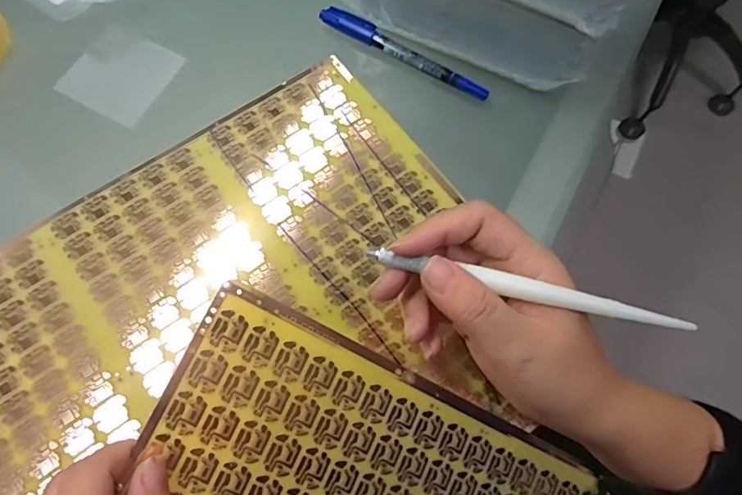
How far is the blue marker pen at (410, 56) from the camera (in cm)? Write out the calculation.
Edge pixels: (321, 10), (489, 94)
Actual span across the line of sight: about 13.8 cm
Apparent span = sqrt((489 - 321)^2 + (94 - 10)^2) = 188 px
Focal length: about 480 px
Distance from the camera = focal length * actual span / apparent span = 480 * 13.8 / 188 = 35.2 cm
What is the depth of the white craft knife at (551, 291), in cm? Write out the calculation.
Edge pixels: (369, 251), (694, 331)
Actual span across the line of sight: about 14.6 cm
Apparent span = sqrt((694 - 369)^2 + (331 - 251)^2) = 335 px
Distance from the camera = focal length * actual span / apparent span = 480 * 14.6 / 335 = 20.9 cm
